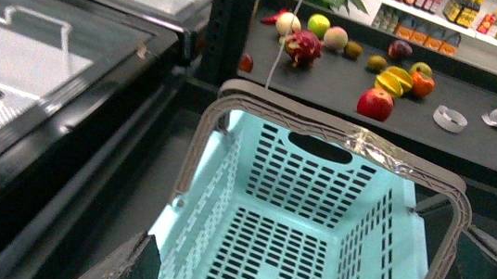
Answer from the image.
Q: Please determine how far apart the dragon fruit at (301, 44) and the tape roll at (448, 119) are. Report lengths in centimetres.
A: 52.6 cm
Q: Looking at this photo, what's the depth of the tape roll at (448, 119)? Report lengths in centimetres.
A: 118.3 cm
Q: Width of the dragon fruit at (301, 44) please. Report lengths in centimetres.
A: 11.1 cm
